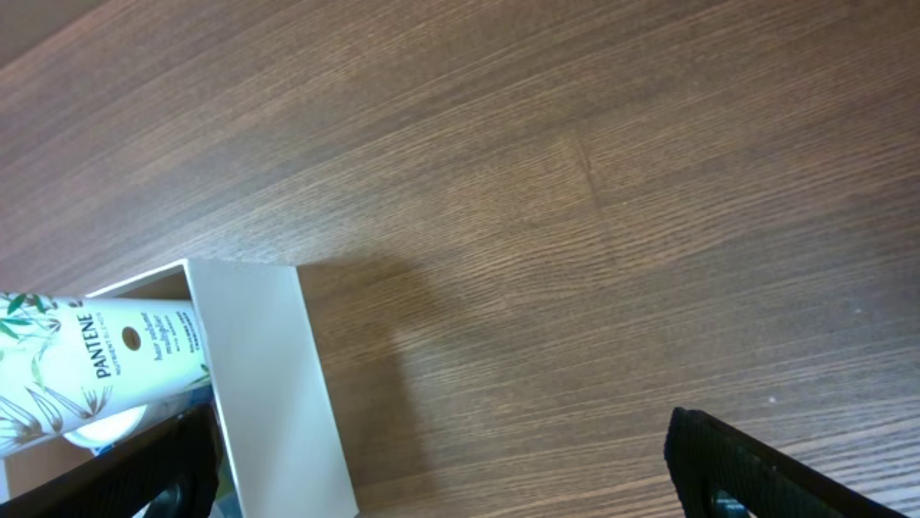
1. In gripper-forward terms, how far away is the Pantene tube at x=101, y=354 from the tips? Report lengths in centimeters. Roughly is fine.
Approx. 10 centimeters.
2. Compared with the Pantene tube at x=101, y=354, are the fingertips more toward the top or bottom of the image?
The fingertips are nearer the bottom of the image than the Pantene tube at x=101, y=354.
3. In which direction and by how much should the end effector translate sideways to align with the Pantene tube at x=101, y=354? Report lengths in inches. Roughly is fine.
For the Pantene tube at x=101, y=354: 6 inches to the left.
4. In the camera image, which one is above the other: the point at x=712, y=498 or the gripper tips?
In the camera image, the gripper tips are above the point at x=712, y=498.
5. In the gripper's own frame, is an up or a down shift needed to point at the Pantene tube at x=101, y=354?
For pointing at the Pantene tube at x=101, y=354, the required vertical shift in the gripper's frame is down.
